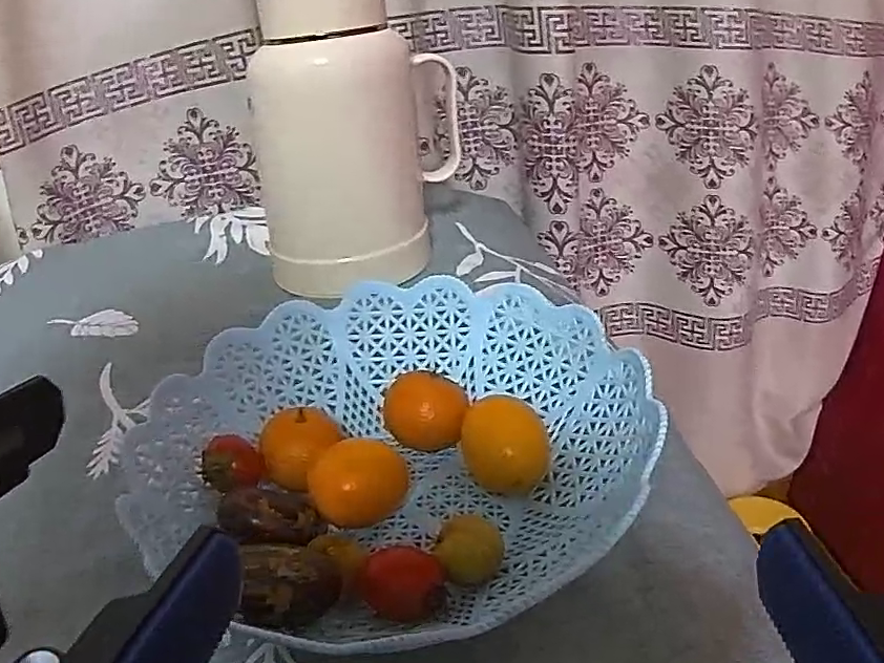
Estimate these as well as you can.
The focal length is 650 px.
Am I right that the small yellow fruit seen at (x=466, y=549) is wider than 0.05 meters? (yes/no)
No.
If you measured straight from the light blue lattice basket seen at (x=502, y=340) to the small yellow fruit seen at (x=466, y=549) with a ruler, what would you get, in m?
0.126 meters.
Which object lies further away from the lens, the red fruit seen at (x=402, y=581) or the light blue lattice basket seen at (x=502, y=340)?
The light blue lattice basket.
